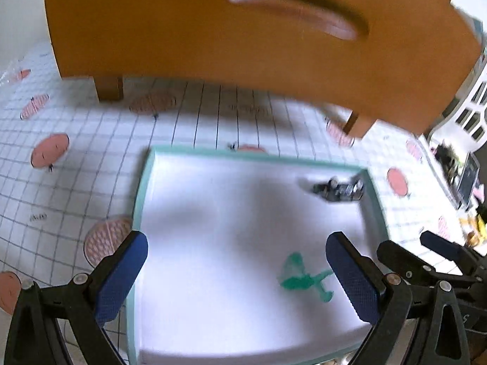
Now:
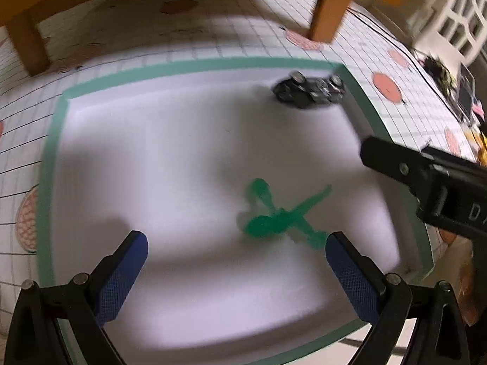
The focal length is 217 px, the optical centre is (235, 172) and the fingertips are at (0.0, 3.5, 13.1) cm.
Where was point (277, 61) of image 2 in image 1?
[320, 164]
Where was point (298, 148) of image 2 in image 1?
[324, 233]
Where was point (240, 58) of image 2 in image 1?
[293, 157]
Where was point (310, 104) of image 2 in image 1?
[337, 200]
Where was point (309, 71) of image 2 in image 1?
[341, 177]
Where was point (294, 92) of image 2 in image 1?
[328, 191]
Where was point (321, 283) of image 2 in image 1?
[321, 325]
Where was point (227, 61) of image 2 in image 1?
[283, 159]
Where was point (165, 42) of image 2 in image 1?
[234, 116]
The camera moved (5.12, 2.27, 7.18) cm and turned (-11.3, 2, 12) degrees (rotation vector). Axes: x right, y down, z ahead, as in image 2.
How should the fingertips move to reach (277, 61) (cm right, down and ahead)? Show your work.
In image 1: (320, 164)
Lens distortion: too large to triangulate
Depth by eye: about 19.0 cm
Right of the camera: about 4.1 cm
Down from the camera: about -10.9 cm
From the fingertips = (right, down, depth) - fingertips = (4.1, -10.9, 19.0) - (0.0, 3.5, 13.1) = (4.1, -14.4, 5.9) cm
Is that point where the fingertips would close? no
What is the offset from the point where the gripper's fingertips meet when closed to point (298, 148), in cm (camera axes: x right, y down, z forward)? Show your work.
In image 1: (324, 233)
Lens distortion: too large to triangulate
Depth by eye: about 17.8 cm
Right of the camera: about 5.3 cm
Down from the camera: about -2.1 cm
From the fingertips = (right, down, depth) - fingertips = (5.3, -2.1, 17.8) - (0.0, 3.5, 13.1) = (5.3, -5.6, 4.7) cm
Is that point where the fingertips would close? no
